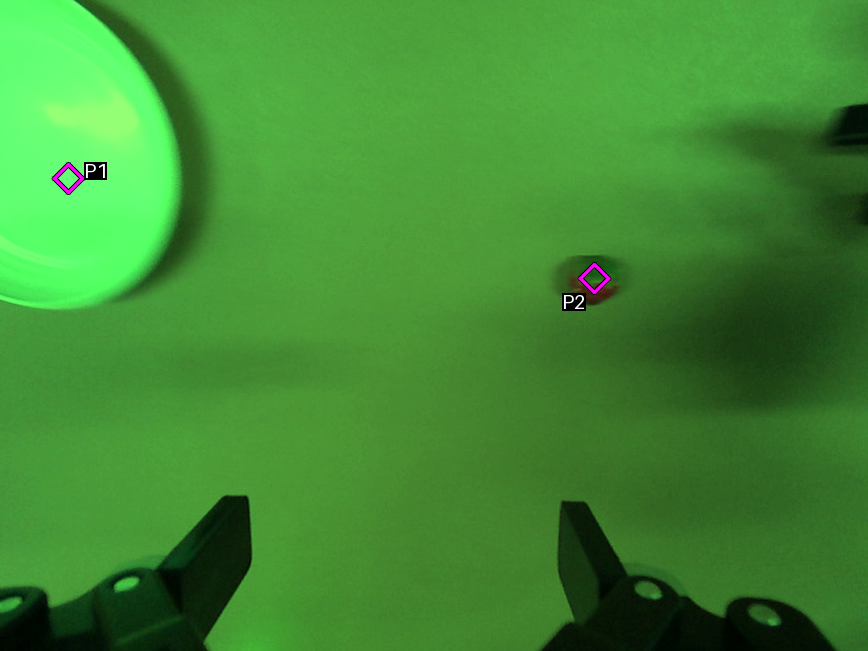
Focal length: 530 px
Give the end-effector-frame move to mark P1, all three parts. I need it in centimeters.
23.0 to the left, then 14.6 up, then 18.7 forward
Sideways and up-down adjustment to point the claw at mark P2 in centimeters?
11.4 to the right, then 8.1 up
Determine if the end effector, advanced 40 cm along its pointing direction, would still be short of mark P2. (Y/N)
N.
